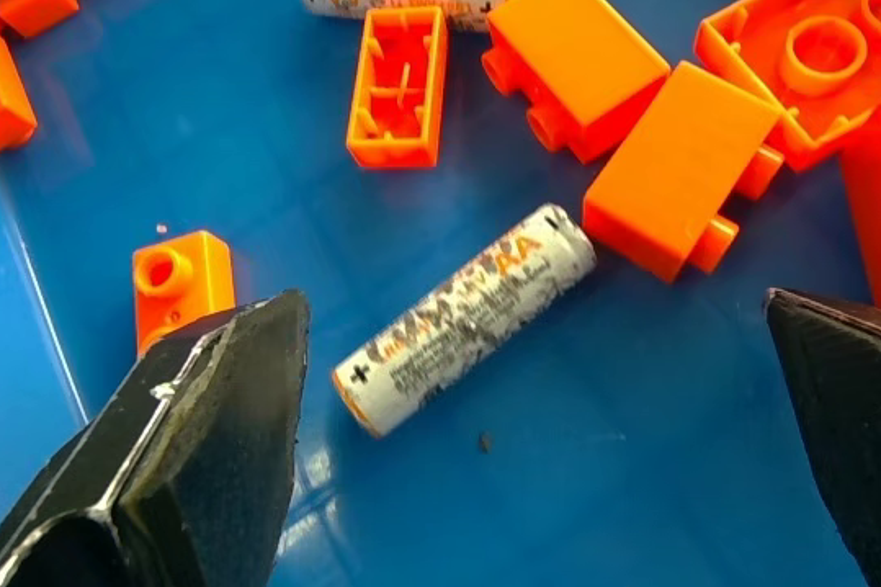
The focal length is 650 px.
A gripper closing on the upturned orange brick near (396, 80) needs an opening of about 0.017 m.
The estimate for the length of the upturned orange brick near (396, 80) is 0.033 m.
